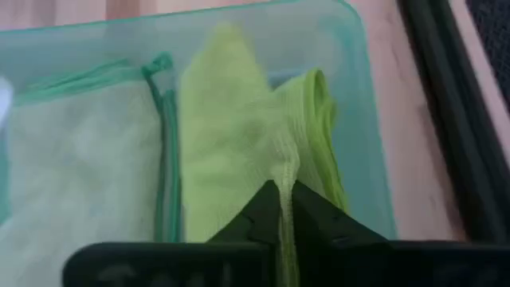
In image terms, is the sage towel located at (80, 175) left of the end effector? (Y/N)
Y

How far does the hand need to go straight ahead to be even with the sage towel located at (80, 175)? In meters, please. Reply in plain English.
Moving straight along its axis, the tool tip reaches the level of the sage towel located at (80, 175) after 0.030 meters.

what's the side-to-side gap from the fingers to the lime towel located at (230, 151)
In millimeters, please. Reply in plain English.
The left/right gap between the gripper fingers and the lime towel located at (230, 151) measures 22 millimeters to the left.

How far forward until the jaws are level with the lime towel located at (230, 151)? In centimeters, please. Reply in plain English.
Along where the gripper points, the separation between its tips and the lime towel located at (230, 151) is 1.2 centimeters.

